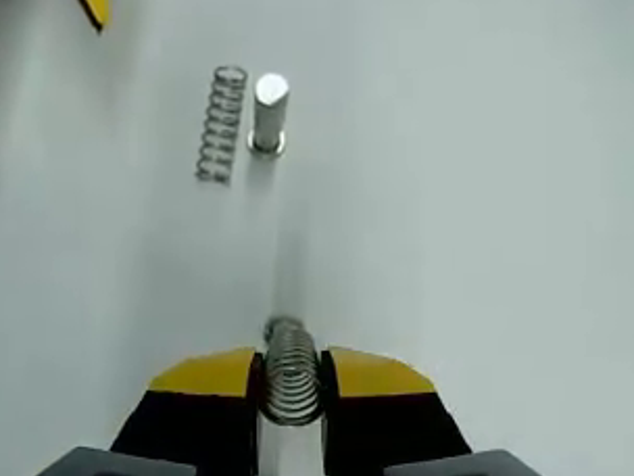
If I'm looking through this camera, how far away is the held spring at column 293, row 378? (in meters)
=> 0.109m
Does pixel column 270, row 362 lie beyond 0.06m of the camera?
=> yes
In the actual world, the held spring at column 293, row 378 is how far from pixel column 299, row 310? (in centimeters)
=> 8.2cm
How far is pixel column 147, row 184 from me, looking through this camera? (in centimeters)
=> 18.6cm
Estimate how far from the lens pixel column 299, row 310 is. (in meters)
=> 0.191m
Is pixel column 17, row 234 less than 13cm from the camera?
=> no
